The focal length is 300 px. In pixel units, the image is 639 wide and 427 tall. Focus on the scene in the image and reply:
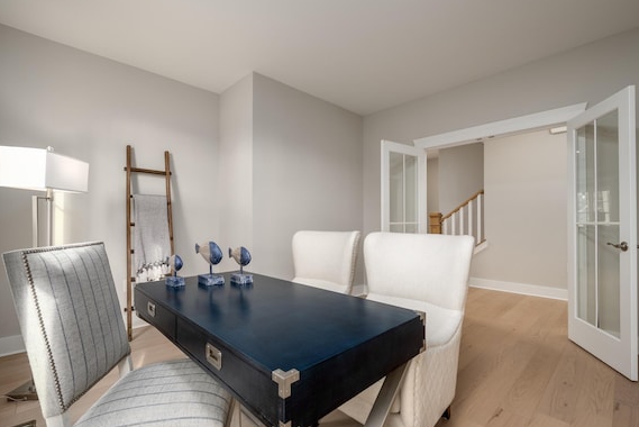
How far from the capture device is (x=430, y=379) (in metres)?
1.24

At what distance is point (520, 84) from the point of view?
295 cm

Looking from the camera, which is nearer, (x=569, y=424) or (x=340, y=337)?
(x=340, y=337)

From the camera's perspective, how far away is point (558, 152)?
13.4 feet

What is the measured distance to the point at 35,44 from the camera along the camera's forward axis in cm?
253

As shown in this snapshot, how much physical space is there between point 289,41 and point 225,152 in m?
1.44

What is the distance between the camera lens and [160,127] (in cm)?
316

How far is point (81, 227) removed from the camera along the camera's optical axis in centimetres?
271

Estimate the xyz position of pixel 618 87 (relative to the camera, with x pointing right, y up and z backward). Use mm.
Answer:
(2489, 1052, -2445)

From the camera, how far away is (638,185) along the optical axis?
2.37 metres

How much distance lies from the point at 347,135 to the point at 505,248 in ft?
9.84

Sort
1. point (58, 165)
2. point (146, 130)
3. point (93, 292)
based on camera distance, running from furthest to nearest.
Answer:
point (146, 130) → point (58, 165) → point (93, 292)

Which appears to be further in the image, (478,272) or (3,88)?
(478,272)

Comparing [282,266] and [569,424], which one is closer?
[569,424]

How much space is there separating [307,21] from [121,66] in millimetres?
1920

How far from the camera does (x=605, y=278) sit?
2.32m

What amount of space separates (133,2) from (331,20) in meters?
1.42

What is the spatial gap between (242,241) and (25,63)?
2301mm

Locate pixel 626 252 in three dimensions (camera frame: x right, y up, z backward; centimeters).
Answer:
(212, -27, -202)

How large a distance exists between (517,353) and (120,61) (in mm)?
4394

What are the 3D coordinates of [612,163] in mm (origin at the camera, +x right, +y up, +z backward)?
(2262, 385, -2261)

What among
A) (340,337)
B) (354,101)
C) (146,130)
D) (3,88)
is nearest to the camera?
(340,337)

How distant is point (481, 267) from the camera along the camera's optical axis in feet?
15.7
